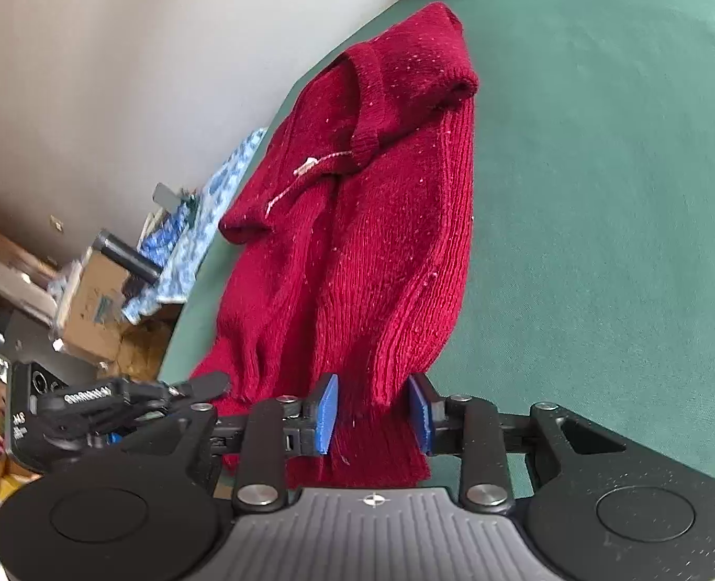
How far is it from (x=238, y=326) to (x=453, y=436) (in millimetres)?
199

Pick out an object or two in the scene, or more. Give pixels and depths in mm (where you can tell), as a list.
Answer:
- green table [635, 180]: 126 mm
- dark red knit sweater [373, 218]: 211 mm
- cardboard box [95, 301]: 1162 mm
- blue patterned cloth [205, 206]

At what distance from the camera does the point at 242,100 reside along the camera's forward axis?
2.718 ft

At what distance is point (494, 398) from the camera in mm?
136

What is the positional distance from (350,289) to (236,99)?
0.84 meters

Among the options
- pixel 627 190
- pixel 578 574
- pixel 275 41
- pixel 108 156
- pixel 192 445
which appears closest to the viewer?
pixel 578 574

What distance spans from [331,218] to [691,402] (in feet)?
0.80

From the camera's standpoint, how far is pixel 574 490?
0.169 ft

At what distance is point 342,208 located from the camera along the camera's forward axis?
0.863 ft

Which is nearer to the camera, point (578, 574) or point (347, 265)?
point (578, 574)

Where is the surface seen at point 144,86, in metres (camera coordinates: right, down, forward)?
(-0.559, -0.525, 0.797)

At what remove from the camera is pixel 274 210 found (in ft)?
1.01

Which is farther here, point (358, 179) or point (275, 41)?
point (275, 41)

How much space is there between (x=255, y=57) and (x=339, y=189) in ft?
2.15

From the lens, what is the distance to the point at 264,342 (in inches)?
9.30

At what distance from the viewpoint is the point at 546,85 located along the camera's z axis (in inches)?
7.42

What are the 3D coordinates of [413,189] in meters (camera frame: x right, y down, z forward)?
(0.029, -0.054, 0.200)

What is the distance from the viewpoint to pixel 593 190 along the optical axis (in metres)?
0.14
